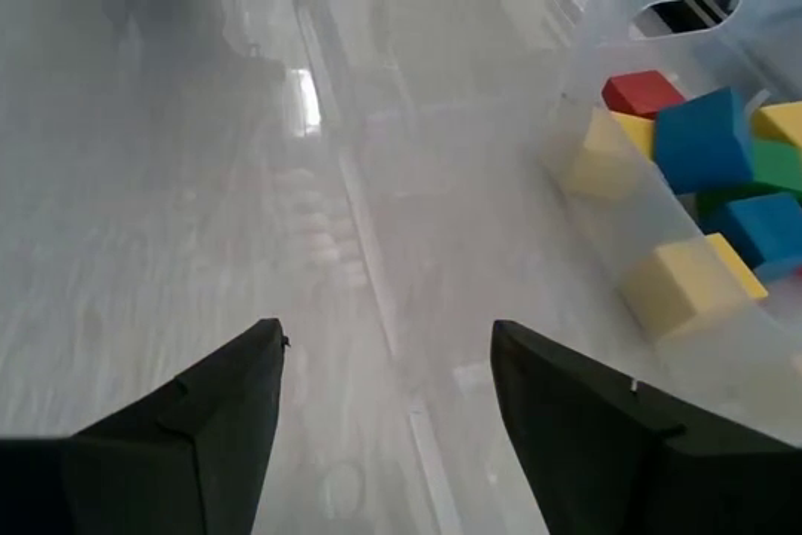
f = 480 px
For the green block at pixel (778, 171) to end up where the yellow cube at pixel (680, 292) is, the camera-frame move is 6 cm to the left, 5 cm down and 3 cm back.
Horizontally, the blue block at pixel (703, 133) falls on this side of the gripper in the photo: right
The vertical direction in the image that takes the gripper toward the blue block at pixel (703, 133) is up.
